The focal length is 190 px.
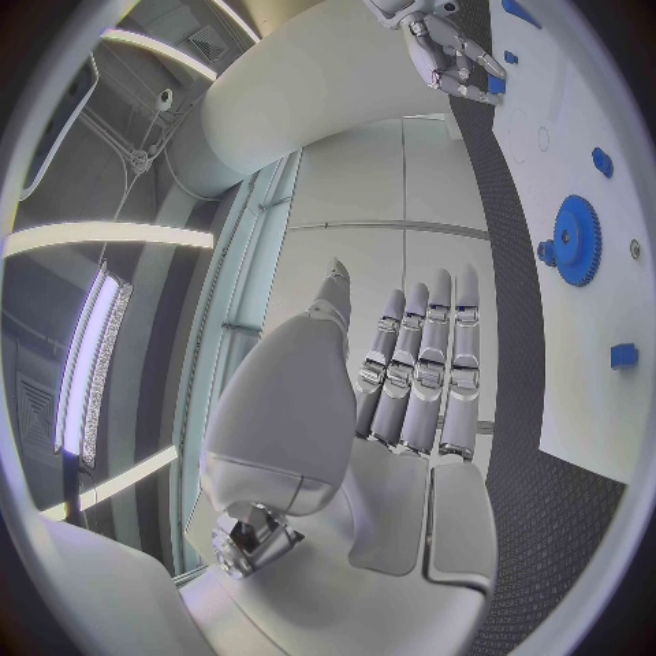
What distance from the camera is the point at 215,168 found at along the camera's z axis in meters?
1.190

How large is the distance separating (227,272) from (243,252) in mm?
306

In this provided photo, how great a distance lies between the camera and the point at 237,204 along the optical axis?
1603 mm

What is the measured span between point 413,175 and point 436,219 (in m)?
0.319

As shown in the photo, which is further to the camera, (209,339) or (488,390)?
(209,339)

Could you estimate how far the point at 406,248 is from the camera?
3.049 ft

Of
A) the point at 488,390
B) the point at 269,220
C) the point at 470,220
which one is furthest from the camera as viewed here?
the point at 269,220

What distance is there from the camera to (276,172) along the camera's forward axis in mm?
2066

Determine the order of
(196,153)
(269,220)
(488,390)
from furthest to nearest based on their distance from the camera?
1. (269,220)
2. (196,153)
3. (488,390)

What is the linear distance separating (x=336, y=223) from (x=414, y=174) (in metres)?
0.594

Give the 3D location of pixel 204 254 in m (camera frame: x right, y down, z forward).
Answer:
(-1.217, -0.586, 1.484)

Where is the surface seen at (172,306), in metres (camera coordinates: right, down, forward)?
(-1.462, -0.181, 1.346)

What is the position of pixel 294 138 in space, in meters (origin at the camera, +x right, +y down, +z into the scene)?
(-0.280, -1.166, 1.107)

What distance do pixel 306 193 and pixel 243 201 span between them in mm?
976

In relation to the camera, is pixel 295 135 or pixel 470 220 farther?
pixel 295 135

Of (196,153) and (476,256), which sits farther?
(196,153)

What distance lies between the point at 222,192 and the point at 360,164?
4.389 feet

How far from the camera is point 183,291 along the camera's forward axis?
1421 mm

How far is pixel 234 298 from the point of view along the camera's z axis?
178.8 centimetres

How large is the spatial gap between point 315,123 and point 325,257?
0.838m

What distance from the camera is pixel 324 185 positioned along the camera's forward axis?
3.911 feet

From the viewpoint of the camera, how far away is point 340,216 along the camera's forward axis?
109.9 cm

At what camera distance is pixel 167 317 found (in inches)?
51.50
